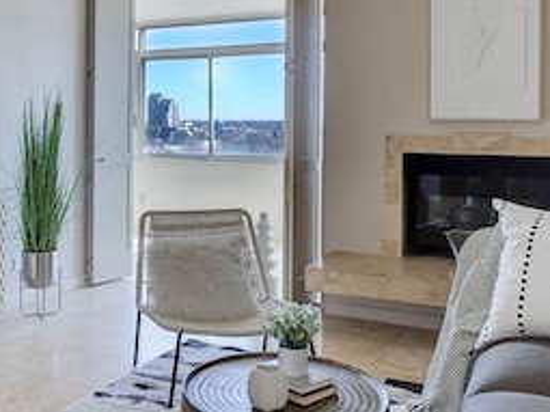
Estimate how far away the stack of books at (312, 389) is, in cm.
210.5
